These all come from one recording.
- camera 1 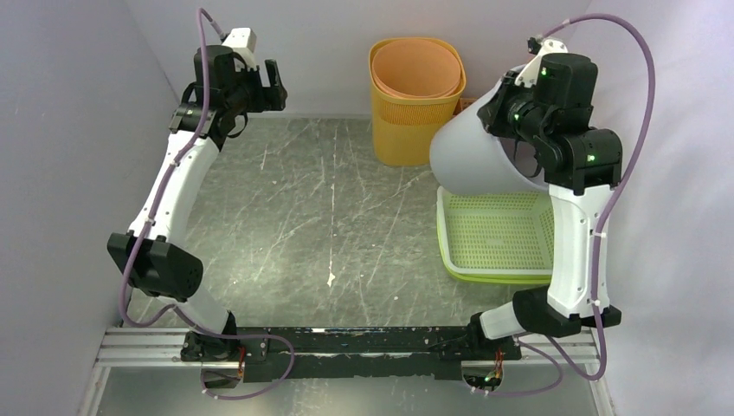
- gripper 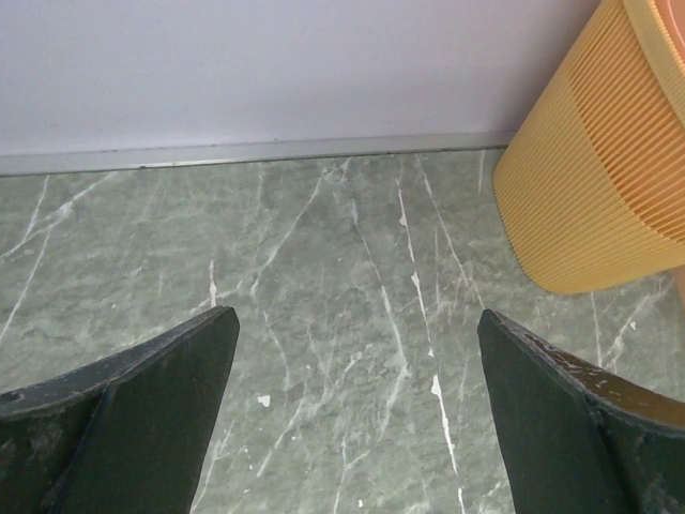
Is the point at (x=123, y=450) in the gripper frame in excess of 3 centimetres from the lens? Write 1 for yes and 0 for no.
1
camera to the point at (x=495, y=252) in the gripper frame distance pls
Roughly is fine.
Roughly 55 centimetres from the viewpoint.
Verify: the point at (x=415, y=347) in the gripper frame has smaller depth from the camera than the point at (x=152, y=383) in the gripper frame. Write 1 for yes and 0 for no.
0
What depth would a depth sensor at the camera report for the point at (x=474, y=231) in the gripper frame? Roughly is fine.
Depth: 55 centimetres.
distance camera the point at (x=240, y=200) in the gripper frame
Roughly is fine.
It's roughly 54 centimetres from the lens.
